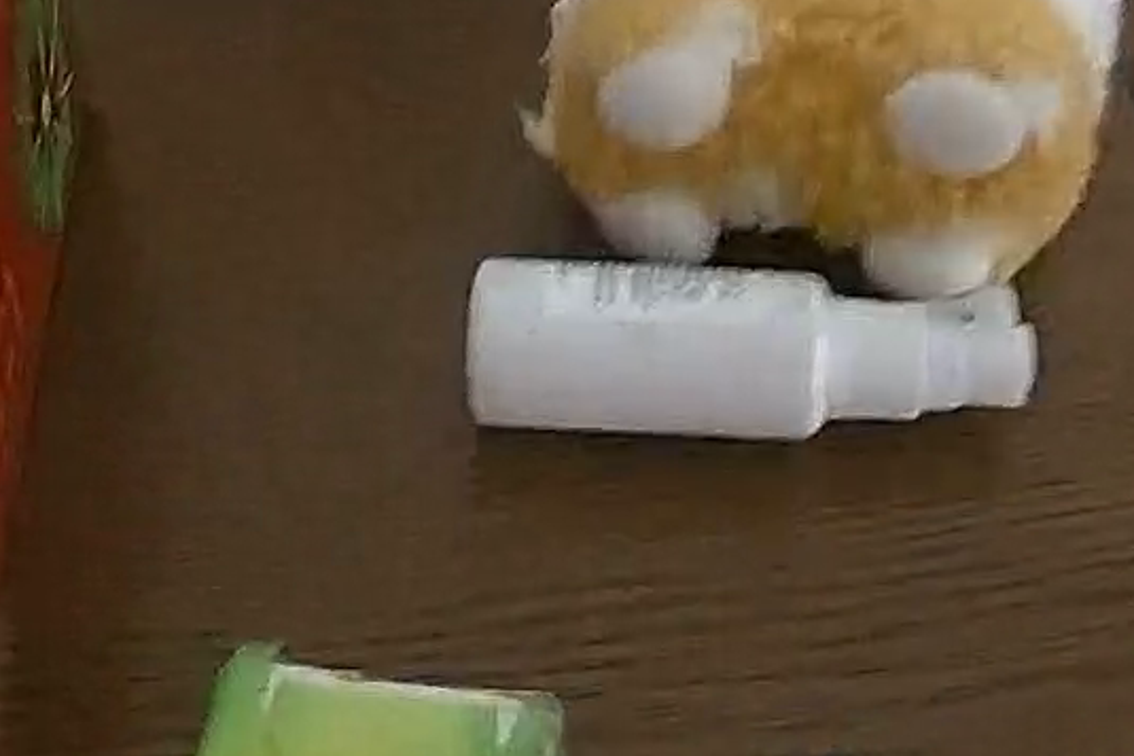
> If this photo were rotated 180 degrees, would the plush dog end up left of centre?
yes
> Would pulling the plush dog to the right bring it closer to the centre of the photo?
no
